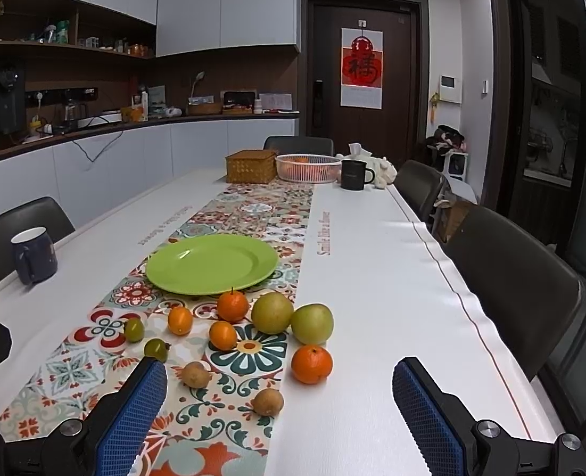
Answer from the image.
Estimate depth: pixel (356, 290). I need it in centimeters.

49.2 centimetres

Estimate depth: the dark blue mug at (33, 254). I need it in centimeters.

45.3 centimetres

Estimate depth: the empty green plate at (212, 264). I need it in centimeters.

54.8 centimetres

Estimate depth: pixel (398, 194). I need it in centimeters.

110.7 centimetres

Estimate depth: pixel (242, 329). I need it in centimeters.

39.4 centimetres

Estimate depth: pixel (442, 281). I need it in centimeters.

52.7 centimetres

